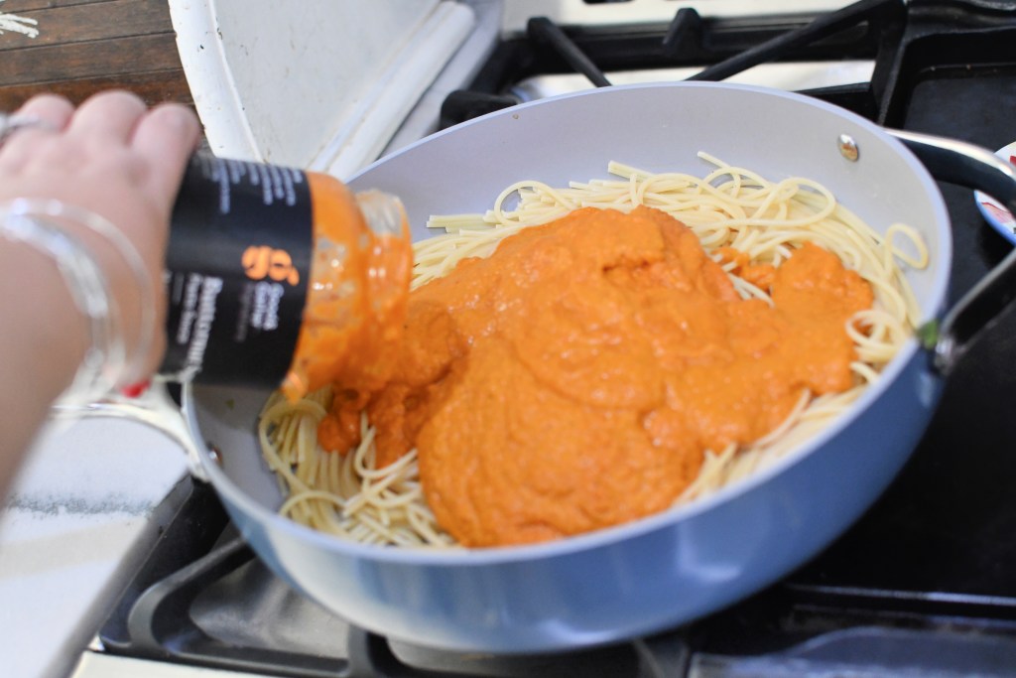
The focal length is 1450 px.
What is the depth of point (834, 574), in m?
0.547
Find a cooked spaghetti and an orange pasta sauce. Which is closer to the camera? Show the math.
Cooked spaghetti: at (722, 231), depth ≈ 66.8 cm
Orange pasta sauce: at (595, 374), depth ≈ 55.9 cm
Depths: 55.9 < 66.8
Answer: orange pasta sauce
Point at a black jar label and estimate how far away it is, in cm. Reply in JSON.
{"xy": [237, 271], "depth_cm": 51.7}
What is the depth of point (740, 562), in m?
0.500
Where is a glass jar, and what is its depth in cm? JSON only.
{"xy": [282, 280], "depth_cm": 52.2}
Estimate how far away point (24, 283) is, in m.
0.472
